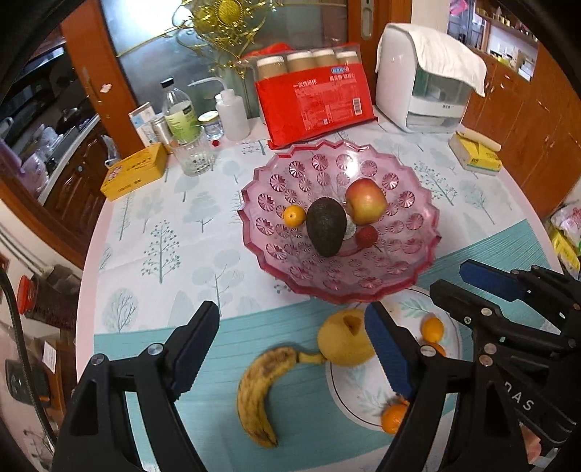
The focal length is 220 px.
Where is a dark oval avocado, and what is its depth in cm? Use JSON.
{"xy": [325, 215], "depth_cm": 28.8}
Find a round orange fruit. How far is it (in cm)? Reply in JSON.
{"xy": [295, 215], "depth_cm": 30.3}
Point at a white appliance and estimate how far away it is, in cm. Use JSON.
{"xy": [420, 100], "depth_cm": 36.6}
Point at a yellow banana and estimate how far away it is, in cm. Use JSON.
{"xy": [277, 361], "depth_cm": 22.9}
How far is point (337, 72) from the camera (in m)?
0.366
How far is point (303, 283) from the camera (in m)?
0.235
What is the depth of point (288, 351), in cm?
23.9
